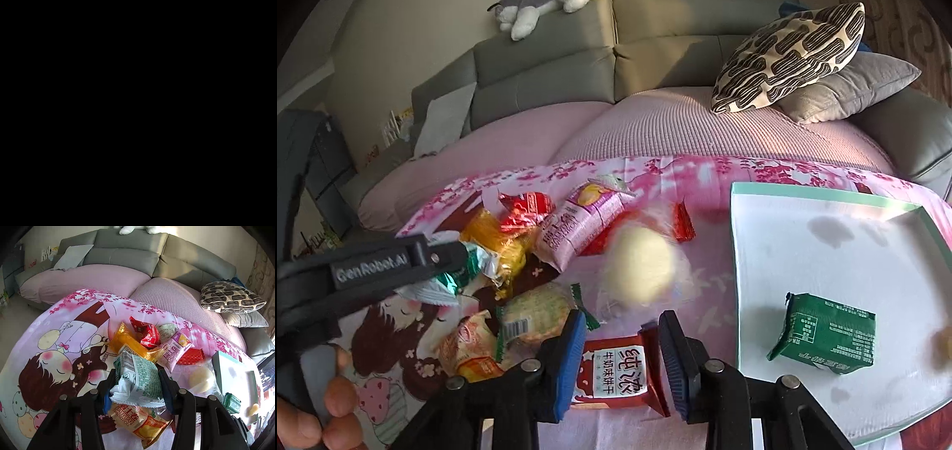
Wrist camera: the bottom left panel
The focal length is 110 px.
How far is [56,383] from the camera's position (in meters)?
0.150

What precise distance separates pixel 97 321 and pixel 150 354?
0.158 meters

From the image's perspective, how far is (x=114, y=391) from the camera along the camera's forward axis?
86 millimetres

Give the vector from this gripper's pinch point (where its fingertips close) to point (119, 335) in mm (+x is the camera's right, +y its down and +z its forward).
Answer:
(-33, -52, 65)

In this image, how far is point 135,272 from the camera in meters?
0.676

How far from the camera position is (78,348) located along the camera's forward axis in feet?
0.659

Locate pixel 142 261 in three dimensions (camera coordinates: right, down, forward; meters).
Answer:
(0.046, -0.710, 0.707)

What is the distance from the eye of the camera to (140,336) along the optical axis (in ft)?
0.692

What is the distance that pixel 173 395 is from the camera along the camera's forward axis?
0.239ft

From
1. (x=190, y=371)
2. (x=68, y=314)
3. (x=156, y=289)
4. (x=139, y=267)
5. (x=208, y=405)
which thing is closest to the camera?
(x=208, y=405)

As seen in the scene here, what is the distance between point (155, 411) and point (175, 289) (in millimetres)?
596

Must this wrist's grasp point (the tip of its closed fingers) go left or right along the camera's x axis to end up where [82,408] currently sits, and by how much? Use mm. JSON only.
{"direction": "left", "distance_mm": 37}

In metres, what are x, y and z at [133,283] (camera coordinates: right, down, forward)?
(-0.023, -0.357, 0.543)

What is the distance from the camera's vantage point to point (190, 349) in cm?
25.5

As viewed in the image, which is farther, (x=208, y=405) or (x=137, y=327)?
(x=137, y=327)

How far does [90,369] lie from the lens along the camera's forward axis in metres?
0.189

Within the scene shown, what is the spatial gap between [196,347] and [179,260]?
0.851m

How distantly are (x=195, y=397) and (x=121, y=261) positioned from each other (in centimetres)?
103.0

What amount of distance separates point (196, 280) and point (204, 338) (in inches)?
26.30

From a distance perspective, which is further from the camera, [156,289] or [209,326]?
[156,289]

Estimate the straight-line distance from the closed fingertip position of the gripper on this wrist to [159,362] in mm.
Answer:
91

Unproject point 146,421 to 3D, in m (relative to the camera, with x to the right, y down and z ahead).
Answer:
(0.013, 0.110, 0.122)

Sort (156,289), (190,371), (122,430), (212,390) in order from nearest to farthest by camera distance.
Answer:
(122,430) → (212,390) → (190,371) → (156,289)

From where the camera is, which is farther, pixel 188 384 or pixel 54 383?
pixel 188 384

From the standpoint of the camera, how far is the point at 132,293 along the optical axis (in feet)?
1.606

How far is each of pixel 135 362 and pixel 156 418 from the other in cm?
10.3

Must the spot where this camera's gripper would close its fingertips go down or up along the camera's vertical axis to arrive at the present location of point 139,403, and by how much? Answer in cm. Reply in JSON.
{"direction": "down", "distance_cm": 2.5}
